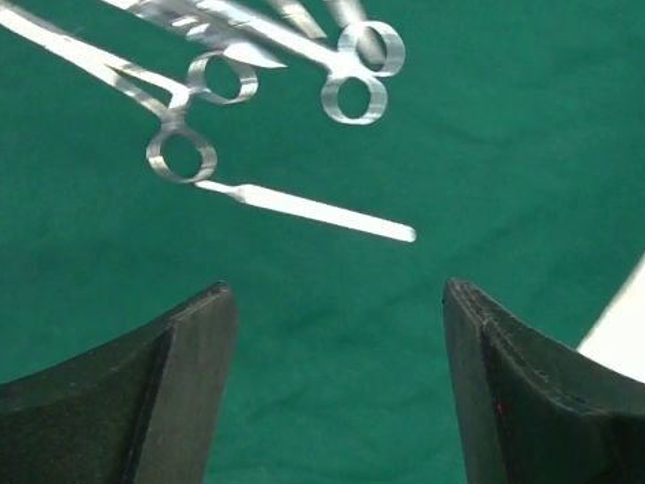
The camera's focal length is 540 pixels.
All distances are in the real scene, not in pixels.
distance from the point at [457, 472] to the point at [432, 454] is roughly 2.9 cm
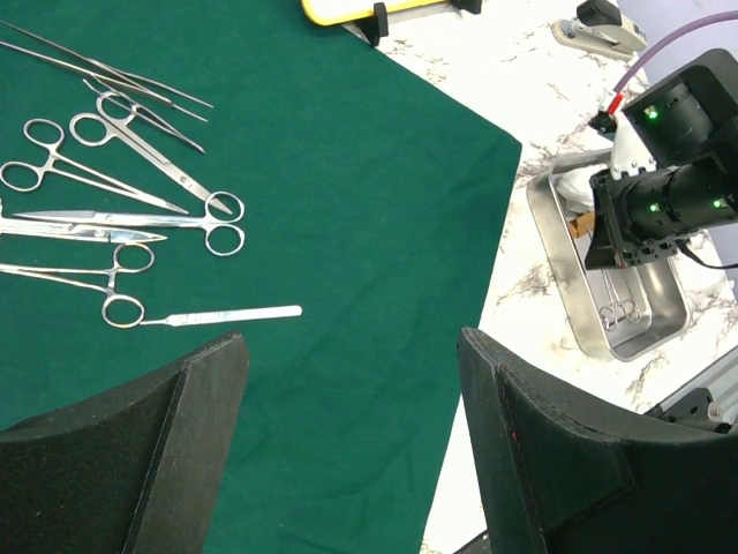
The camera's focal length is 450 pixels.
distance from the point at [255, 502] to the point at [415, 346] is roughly 19.1 cm
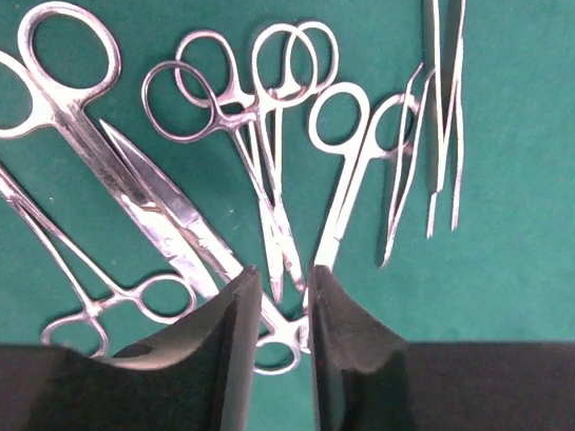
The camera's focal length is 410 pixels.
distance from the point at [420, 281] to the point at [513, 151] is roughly 8.5 cm
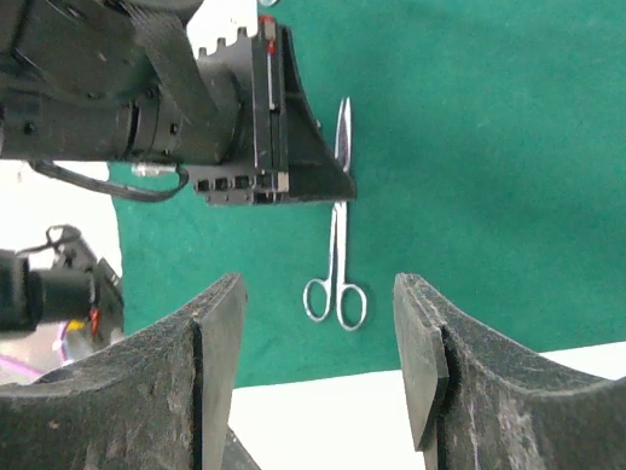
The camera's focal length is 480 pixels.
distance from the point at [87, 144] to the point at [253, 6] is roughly 25.5 cm
